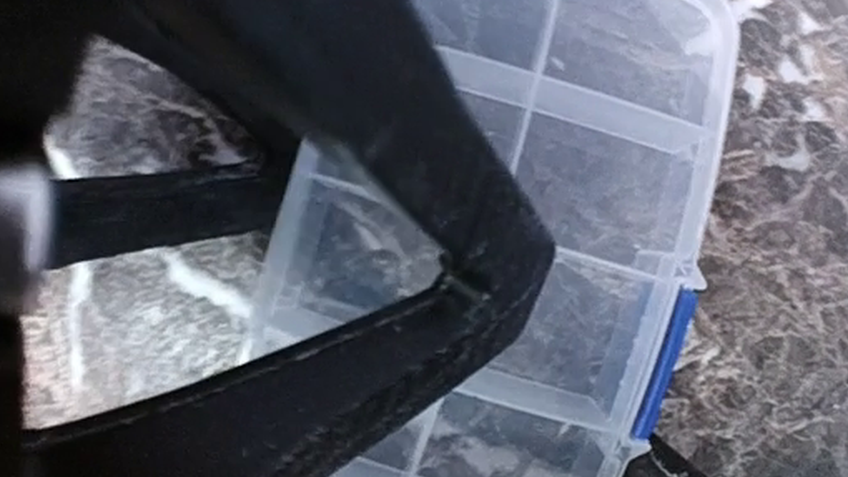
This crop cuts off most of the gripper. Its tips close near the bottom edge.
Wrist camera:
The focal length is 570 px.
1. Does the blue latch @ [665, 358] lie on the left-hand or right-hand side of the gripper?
Looks like right.
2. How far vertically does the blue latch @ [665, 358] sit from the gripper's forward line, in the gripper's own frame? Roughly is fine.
You need 3 cm up.
